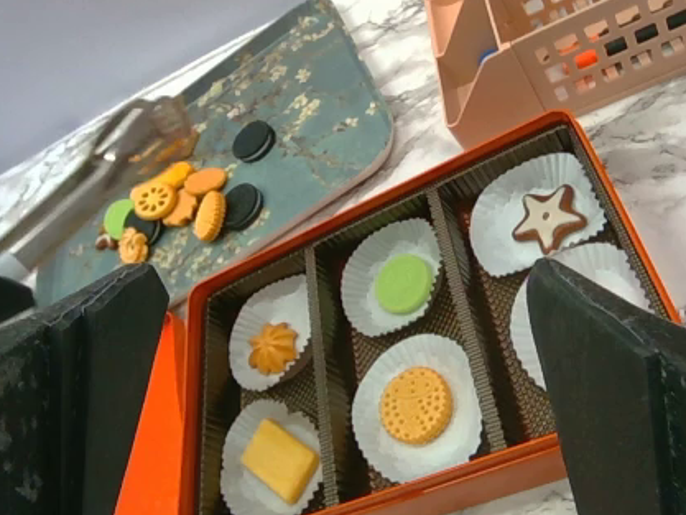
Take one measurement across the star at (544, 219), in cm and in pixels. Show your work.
Real size ≈ 4.4 cm
Endpoints: (511, 234), (574, 208)
Size in the image = √((574 - 511)² + (234 - 208)²) = 68 px
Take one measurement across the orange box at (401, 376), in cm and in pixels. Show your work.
Real size ≈ 21.2 cm
Endpoints: (325, 222), (465, 507)
Size in the image = √((465 - 325)² + (507 - 222)²) = 318 px
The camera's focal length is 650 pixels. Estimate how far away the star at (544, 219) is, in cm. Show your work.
Depth = focal length · real size / size in the image = 650 · 4.4 / 68 = 42.1 cm
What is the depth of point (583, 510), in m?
0.112
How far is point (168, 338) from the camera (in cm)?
58.0
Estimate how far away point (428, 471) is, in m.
0.383
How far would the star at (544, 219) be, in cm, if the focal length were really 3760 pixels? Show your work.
Depth = focal length · real size / size in the image = 3760 · 4.4 / 68 = 243.3 cm
